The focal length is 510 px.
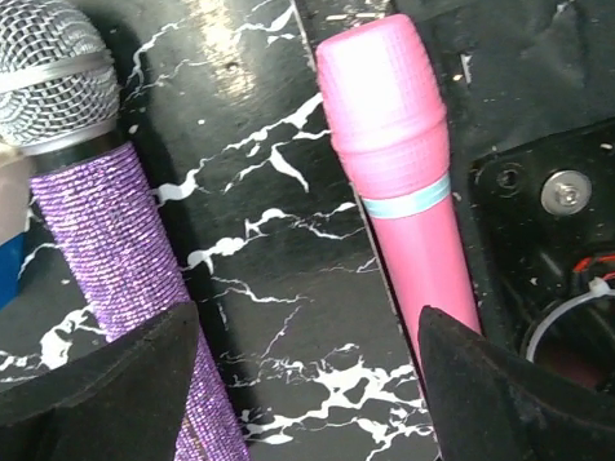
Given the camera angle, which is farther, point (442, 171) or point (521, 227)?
point (521, 227)

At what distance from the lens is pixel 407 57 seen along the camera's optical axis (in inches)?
6.94

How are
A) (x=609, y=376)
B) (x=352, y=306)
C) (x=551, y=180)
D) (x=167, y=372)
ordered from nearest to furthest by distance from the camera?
(x=167, y=372) < (x=609, y=376) < (x=551, y=180) < (x=352, y=306)

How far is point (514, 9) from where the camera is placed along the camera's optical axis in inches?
7.70

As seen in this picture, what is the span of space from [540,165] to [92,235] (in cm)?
18.3

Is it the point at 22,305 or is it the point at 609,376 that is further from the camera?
the point at 22,305

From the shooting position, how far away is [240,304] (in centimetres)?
24.6

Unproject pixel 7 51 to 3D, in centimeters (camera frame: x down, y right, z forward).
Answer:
(-5.8, -9.6, 16.5)

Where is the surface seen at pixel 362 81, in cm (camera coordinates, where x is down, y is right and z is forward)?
(-5.1, 1.9, 17.9)

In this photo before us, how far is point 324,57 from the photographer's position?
0.593ft

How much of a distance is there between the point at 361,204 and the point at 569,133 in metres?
0.090

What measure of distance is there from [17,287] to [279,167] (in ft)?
0.477

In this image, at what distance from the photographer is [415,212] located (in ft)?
0.646

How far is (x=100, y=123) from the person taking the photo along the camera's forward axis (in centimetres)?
18.6

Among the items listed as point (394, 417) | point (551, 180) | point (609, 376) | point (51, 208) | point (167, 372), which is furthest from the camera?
point (394, 417)

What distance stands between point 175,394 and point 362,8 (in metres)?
0.161

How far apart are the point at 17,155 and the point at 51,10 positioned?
6.9cm

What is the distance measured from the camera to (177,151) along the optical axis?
221 mm

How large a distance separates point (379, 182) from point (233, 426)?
5.68 inches

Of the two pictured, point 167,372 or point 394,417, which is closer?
point 167,372

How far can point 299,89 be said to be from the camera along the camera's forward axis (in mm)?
210

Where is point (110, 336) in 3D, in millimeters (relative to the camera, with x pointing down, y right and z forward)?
(45, -84, 215)

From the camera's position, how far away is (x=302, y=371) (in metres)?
0.257
